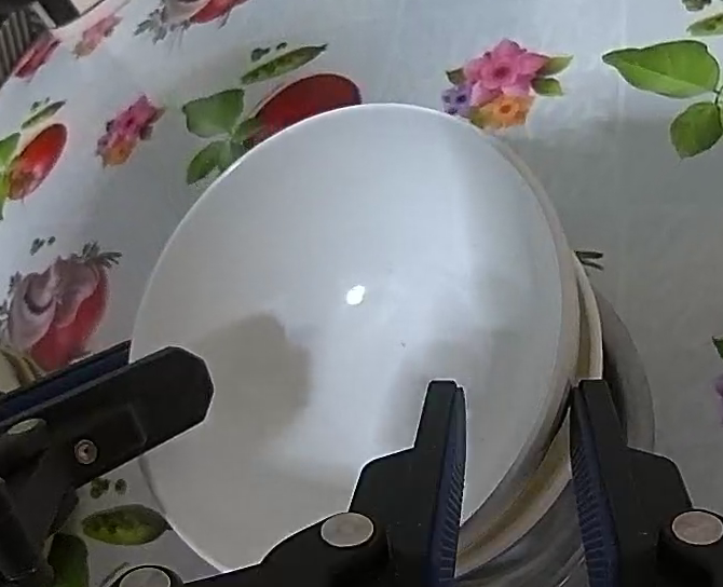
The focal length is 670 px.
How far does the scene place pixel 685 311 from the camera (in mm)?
200

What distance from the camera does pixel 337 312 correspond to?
0.610 ft

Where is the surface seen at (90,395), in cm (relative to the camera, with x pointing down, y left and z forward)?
(2.2, 5.9, 13.4)

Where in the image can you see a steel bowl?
[616, 359]

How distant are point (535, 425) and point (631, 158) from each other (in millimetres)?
158

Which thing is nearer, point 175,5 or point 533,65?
point 533,65

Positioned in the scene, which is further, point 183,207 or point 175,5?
point 175,5

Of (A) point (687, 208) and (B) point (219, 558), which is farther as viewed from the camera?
(A) point (687, 208)

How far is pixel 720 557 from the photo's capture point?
0.068 meters

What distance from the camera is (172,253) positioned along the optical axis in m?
0.175

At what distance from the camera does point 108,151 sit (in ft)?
1.312

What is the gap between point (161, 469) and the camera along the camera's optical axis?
0.158m

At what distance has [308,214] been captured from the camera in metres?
0.178

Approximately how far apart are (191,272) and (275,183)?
0.033m

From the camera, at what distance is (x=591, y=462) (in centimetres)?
9.6

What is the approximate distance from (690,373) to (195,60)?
35.0 centimetres

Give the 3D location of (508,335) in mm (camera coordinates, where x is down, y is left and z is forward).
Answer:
(10, -33, 150)

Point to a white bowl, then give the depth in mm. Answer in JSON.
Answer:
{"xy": [357, 295], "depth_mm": 184}

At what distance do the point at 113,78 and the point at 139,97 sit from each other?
2.17 inches
